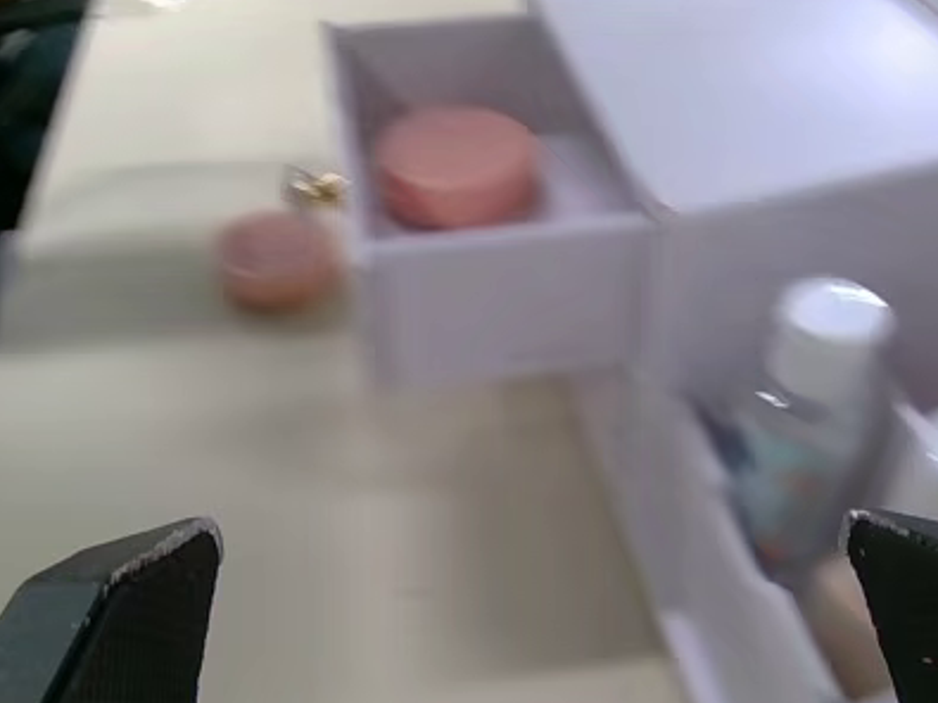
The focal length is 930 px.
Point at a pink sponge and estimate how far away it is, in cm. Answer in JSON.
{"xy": [454, 165], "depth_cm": 32.4}
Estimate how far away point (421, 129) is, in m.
0.340
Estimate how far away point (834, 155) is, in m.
0.265
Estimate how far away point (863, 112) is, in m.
0.282
